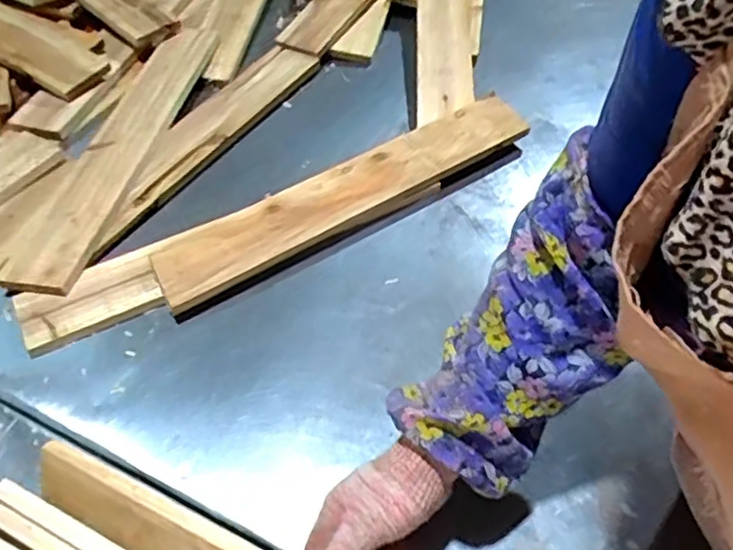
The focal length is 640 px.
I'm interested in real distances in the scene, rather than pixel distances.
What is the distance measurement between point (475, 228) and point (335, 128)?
0.31m

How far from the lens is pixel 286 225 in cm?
71.8

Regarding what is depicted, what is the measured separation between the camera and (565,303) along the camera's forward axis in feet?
1.44

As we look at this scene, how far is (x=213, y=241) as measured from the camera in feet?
2.33

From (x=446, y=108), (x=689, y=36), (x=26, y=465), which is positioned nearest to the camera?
(x=689, y=36)

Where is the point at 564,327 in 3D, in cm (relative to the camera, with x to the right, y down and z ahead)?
(13.8, 3.7, 44.4)

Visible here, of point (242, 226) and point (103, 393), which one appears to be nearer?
point (103, 393)

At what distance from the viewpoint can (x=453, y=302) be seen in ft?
2.22

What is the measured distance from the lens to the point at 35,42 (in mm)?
940

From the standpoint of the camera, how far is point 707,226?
253 mm

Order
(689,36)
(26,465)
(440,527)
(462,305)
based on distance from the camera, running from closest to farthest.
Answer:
(689,36)
(440,527)
(26,465)
(462,305)

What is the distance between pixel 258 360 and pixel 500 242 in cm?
30.3

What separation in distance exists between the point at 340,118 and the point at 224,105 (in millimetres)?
177

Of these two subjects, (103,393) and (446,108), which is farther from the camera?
(446,108)

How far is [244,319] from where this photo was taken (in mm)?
692

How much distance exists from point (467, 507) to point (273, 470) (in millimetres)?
173

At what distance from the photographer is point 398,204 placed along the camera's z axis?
767 mm

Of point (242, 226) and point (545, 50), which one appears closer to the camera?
point (242, 226)

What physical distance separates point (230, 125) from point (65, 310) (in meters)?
0.33

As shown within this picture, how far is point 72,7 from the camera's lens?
3.243 feet

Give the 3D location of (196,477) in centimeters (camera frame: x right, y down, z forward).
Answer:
(-15.1, 17.9, 56.1)

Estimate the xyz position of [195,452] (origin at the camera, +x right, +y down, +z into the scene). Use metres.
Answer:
(-0.156, 0.161, 0.576)

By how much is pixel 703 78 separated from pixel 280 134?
69.2cm
